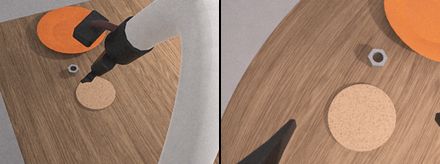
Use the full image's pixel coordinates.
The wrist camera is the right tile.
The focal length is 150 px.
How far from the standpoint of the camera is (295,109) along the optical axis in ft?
0.712

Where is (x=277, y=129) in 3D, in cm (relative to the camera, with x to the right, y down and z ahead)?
(-8.3, 7.3, 21.4)

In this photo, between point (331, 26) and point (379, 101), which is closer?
point (379, 101)

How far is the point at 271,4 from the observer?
1189 millimetres

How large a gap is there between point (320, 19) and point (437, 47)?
208 millimetres

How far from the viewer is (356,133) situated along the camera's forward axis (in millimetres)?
196

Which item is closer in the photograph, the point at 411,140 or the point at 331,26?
the point at 411,140

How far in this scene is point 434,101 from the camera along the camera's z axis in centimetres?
19.4

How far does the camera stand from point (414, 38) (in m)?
0.206

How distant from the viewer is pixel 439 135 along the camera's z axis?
0.596 ft

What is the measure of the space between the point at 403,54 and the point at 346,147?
0.167m

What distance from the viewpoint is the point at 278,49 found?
0.788 ft

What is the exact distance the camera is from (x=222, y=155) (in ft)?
0.708

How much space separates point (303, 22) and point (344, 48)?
90 mm

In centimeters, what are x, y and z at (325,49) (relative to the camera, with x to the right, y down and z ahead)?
(-0.9, -5.0, 23.0)

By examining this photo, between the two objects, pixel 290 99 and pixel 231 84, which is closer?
pixel 290 99

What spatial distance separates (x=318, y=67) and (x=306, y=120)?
80mm
